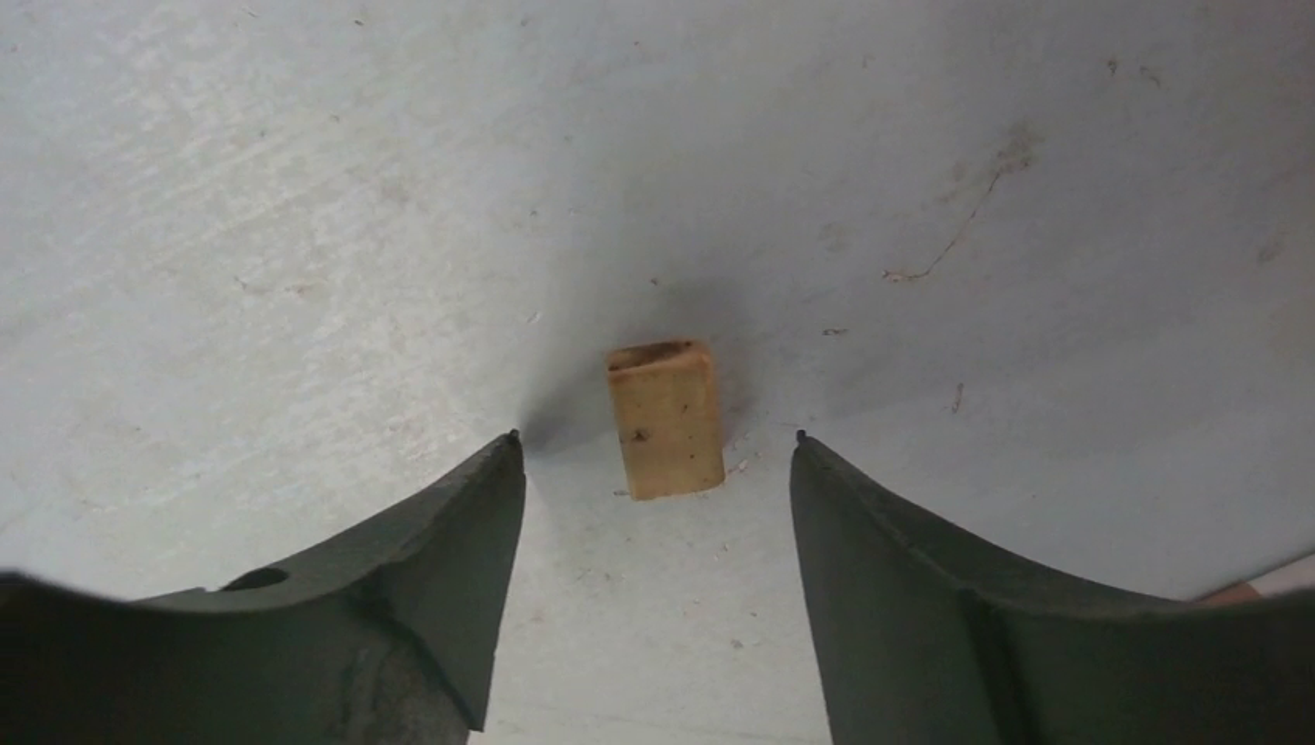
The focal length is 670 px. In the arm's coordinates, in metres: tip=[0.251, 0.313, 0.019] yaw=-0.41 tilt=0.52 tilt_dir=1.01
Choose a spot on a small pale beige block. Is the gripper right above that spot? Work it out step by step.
Small pale beige block: at (659, 373)
Where the gripper would land: (655, 448)
Error right in the picture ≈ 0.000 m
Error up in the picture ≈ 0.020 m
Picture right, in the arm's axes = (cos(yaw), sin(yaw)) = (cos(-0.41), sin(-0.41)) = (0.917, -0.399)
Picture up, in the arm's axes = (-sin(yaw), cos(yaw)) = (0.399, 0.917)
Move = error right * picture right + error up * picture up = 0.000 * (0.917, -0.399) + 0.020 * (0.399, 0.917) = (0.008, 0.018) m
New position = tip + move = (0.251, 0.313) + (0.008, 0.018) = (0.259, 0.331) m
Distance to move = sqrt(0.008^2 + 0.018^2) = 0.01970 m
Lined up (within 0.02 m)? 0.01970 < 0.02, so yes
